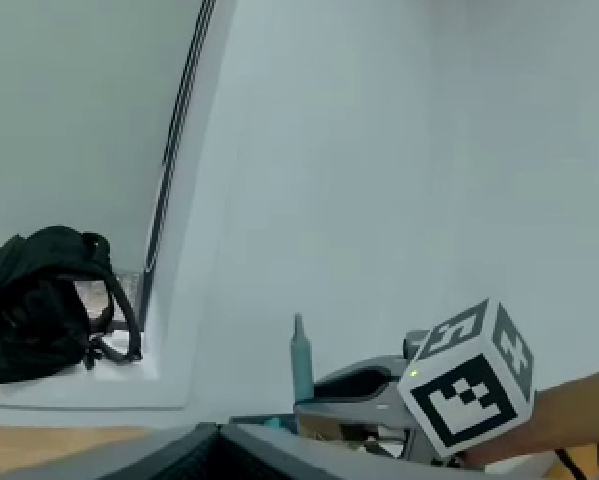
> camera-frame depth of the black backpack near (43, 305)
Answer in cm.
Roughly 42.5 centimeters from the viewpoint.
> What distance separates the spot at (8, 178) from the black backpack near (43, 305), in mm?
I get 407 millimeters.
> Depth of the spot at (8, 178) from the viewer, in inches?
Looks like 20.6 inches.
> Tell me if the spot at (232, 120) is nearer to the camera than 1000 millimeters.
yes
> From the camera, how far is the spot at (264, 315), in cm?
Depth: 84.8 centimeters.
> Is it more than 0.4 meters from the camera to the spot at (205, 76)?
yes
